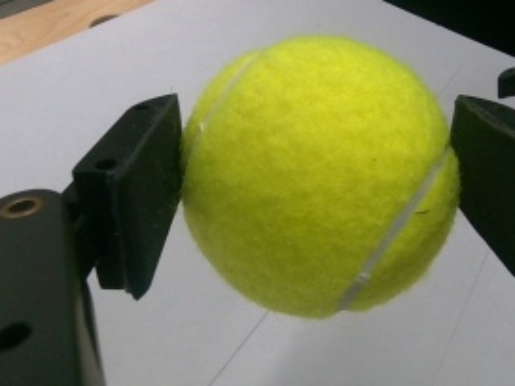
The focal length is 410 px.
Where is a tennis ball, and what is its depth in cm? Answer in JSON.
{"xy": [320, 178], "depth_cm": 8.6}
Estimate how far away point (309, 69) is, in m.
0.09
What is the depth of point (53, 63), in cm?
34.7
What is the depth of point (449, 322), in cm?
24.1
